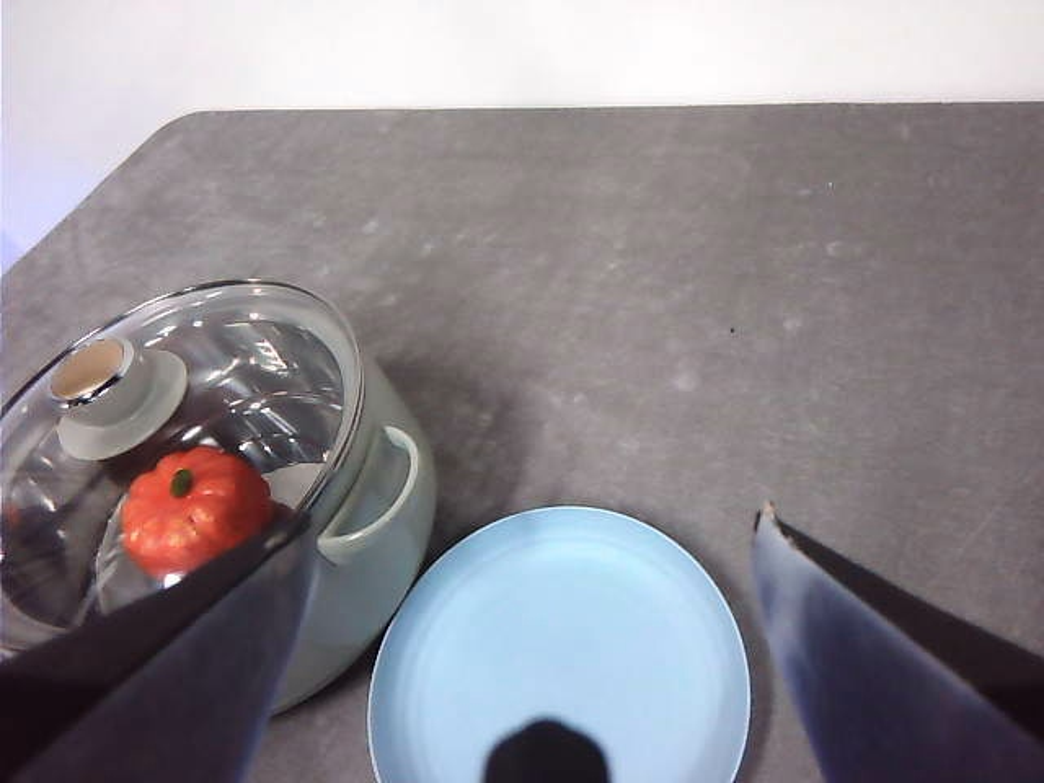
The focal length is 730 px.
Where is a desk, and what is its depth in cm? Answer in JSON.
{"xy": [654, 276], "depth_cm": 58.3}
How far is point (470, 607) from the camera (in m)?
0.436
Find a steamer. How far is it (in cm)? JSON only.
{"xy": [369, 553], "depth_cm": 37.5}
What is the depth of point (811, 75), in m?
0.663
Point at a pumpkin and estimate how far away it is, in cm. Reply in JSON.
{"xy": [198, 506], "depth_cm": 40.1}
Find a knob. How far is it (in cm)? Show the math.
Pixel: (118, 397)
Endpoints: (95, 341), (140, 444)
Apparent size = √((140 - 95)² + (444 - 341)²) = 112 px
Real size ≈ 5.6 cm
Distance from the camera = focal length · real size / apparent size = 730 · 5.6 / 112 = 36.5 cm
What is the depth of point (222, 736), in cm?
9.8
